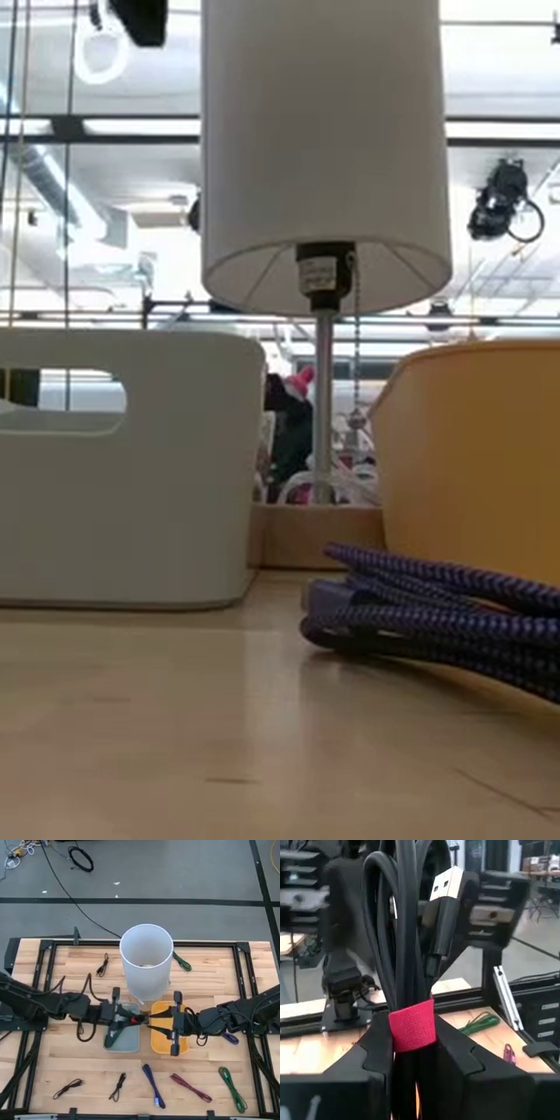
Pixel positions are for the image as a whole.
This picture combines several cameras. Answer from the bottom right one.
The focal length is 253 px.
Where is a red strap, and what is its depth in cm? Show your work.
Pixel: (410, 1030)
Edges: (391, 1031), (434, 1022)
Span in the image = sqrt((434 - 391)**2 + (1031 - 1022)**2) = 44 px
Actual span ~ 1.5 cm
Depth = focal length * actual span / span in the image = 253 * 1.5 / 44 = 8.6 cm
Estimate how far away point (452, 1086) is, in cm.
6.9
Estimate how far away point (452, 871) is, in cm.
10.3
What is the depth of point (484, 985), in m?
0.631
